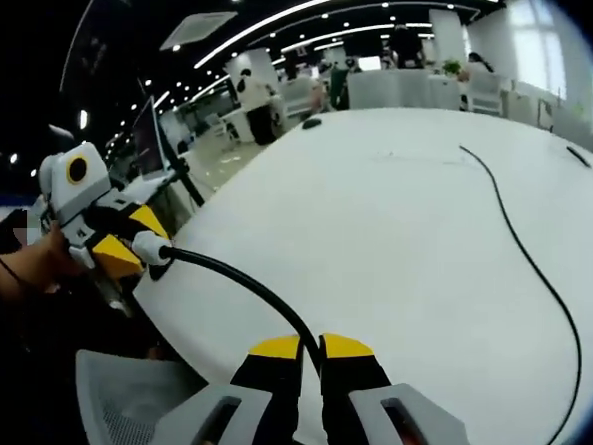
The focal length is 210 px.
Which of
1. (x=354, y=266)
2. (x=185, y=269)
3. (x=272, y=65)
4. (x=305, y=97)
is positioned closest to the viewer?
(x=354, y=266)

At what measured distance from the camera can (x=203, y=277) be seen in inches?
14.46

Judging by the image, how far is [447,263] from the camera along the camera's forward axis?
22.9 centimetres

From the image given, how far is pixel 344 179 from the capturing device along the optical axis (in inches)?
18.43

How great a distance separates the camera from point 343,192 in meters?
0.43

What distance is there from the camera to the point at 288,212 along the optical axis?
1.429ft

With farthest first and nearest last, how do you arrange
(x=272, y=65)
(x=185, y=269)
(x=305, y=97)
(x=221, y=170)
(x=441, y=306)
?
(x=272, y=65) → (x=221, y=170) → (x=305, y=97) → (x=185, y=269) → (x=441, y=306)

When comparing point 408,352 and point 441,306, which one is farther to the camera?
point 441,306

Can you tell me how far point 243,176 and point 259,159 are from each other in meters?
0.13

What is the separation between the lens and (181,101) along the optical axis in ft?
14.50

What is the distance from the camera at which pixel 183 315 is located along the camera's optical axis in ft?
1.01

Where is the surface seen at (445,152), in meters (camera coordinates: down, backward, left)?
(-0.191, -0.436, -0.390)

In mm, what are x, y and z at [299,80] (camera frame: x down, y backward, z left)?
(-1904, -2373, -24)

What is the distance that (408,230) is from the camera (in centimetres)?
29.7

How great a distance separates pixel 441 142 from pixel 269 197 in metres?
0.52

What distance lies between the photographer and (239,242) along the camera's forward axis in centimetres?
41.2

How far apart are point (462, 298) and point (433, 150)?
1.408 ft

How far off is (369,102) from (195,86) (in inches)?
220.89

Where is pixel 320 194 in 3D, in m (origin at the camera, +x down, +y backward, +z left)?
(-0.060, -0.451, -0.051)

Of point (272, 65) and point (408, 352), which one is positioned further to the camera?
point (272, 65)

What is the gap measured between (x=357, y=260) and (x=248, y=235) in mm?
227

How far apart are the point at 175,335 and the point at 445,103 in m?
3.38

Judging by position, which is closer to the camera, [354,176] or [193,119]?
[354,176]
